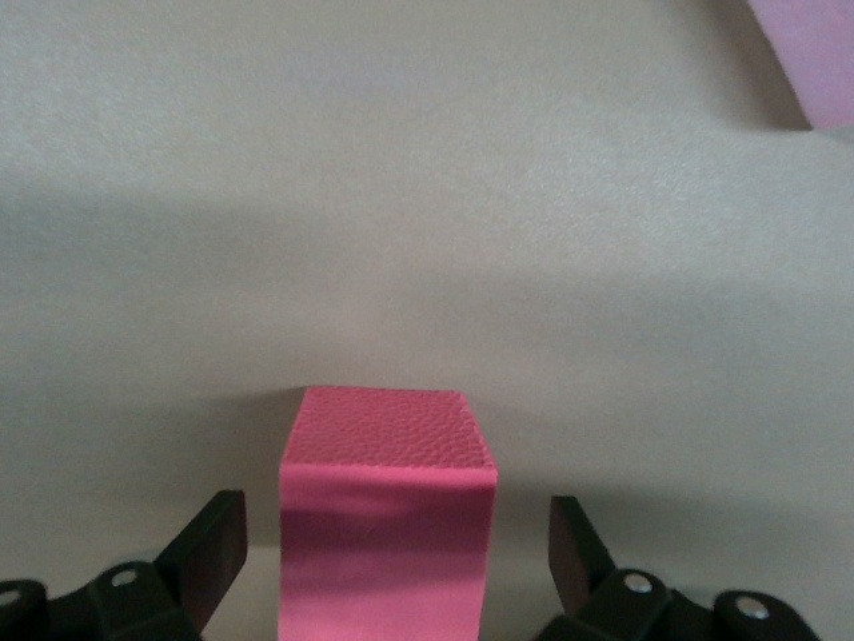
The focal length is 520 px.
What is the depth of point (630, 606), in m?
0.10
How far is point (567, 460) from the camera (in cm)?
21.0
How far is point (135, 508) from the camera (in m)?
0.20
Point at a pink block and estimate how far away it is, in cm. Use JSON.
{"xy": [390, 474], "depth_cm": 13.9}
